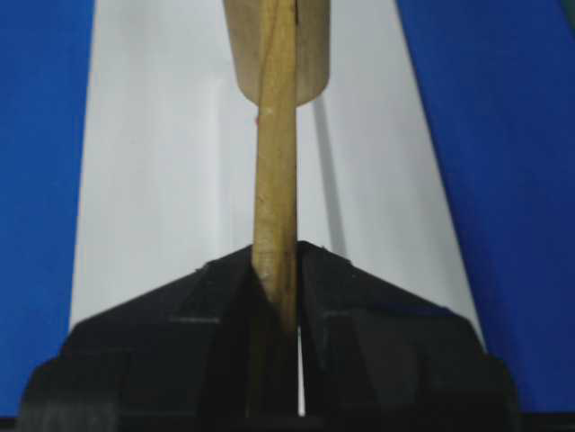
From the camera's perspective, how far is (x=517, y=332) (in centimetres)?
33.6

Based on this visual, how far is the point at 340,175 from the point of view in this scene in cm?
37.9

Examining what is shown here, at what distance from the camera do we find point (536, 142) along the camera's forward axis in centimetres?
39.7

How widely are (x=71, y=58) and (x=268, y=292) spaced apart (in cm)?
32.5

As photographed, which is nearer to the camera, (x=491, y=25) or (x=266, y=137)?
(x=266, y=137)

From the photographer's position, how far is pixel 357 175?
0.38 metres

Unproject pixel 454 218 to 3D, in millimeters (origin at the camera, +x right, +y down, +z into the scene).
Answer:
(107, -4, 368)

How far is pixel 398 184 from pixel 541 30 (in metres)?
0.18

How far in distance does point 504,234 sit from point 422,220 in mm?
51

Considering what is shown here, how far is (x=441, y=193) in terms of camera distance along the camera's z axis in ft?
1.25

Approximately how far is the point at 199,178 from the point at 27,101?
0.391 feet

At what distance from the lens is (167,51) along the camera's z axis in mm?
417

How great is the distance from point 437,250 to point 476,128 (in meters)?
0.10

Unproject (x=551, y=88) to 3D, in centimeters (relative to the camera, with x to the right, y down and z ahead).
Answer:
(19.2, -9.8, 41.9)

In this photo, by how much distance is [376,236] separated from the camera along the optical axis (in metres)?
0.36

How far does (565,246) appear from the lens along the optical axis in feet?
1.19

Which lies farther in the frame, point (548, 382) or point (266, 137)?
point (548, 382)

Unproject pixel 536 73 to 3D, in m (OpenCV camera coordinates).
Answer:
(0.184, -0.110, 0.424)

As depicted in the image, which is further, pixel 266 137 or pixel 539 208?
pixel 539 208

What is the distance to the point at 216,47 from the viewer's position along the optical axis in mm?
425

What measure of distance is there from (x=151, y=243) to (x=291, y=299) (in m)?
0.23
